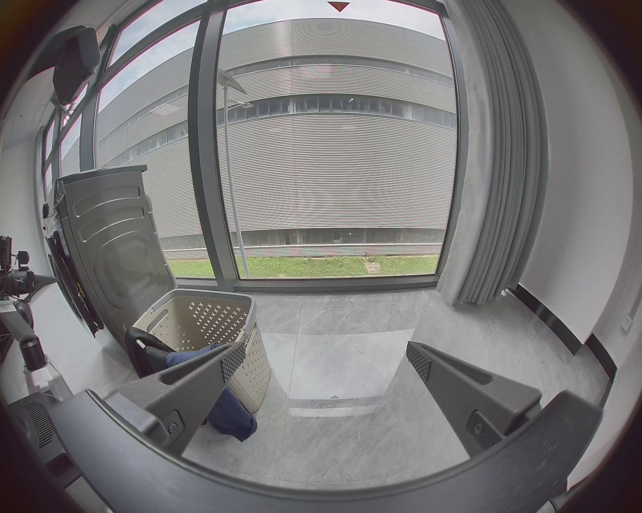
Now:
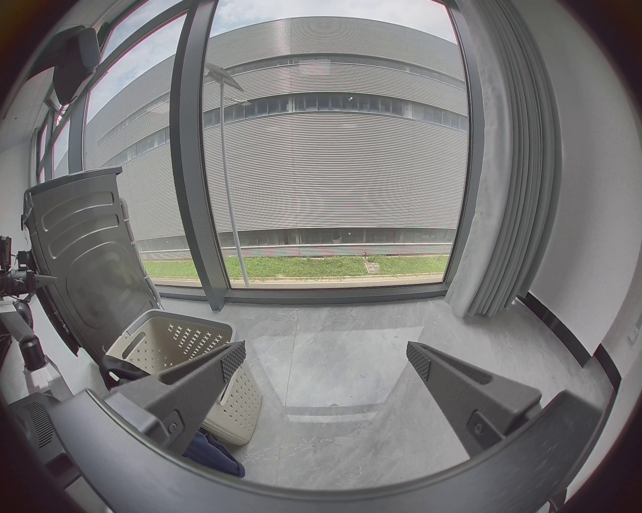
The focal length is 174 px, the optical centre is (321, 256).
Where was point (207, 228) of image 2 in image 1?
[220, 223]
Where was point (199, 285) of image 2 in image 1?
[211, 276]
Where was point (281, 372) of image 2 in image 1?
[288, 349]
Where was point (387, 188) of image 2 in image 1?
[382, 188]
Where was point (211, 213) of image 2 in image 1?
[223, 210]
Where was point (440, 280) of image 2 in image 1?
[433, 272]
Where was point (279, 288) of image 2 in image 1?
[285, 278]
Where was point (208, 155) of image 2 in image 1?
[222, 157]
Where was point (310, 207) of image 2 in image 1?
[314, 204]
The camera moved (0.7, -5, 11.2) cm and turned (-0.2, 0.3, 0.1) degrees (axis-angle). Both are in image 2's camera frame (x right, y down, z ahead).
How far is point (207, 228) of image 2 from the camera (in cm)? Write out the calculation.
In image 1: (220, 223)
Lens distortion: too large to triangulate
Depth: about 82.0 cm
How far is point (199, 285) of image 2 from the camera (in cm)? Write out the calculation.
In image 1: (211, 276)
Lens distortion: too large to triangulate
Depth: about 103.9 cm
